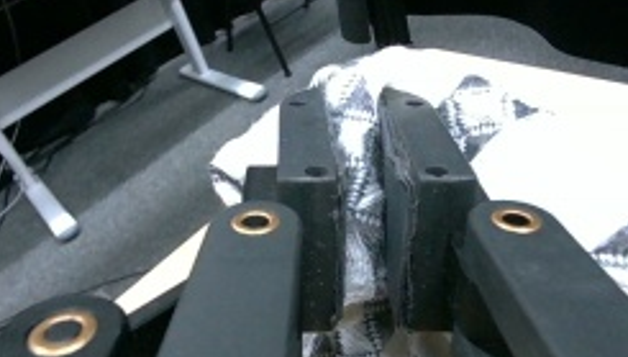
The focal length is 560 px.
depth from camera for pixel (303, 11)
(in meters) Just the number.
2.47
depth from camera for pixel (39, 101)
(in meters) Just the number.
1.83
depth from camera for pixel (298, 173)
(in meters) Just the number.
0.08
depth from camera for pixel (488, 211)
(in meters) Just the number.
0.08
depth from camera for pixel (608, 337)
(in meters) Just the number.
0.06
